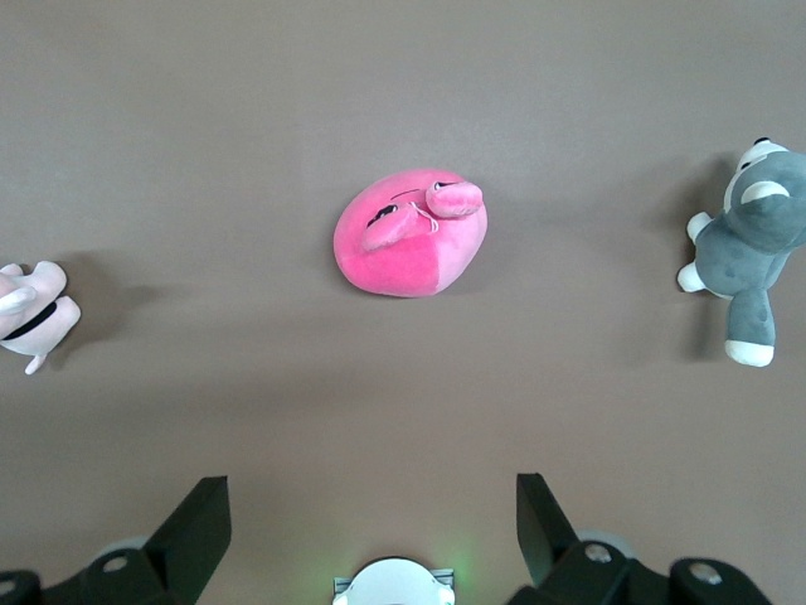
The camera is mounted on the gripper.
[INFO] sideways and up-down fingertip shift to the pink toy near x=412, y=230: Right: 2 cm, up: 10 cm
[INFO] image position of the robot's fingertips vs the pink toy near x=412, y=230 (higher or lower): Lower
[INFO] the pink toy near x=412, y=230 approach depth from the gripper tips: 37 cm
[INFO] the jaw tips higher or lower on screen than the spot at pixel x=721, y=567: Higher
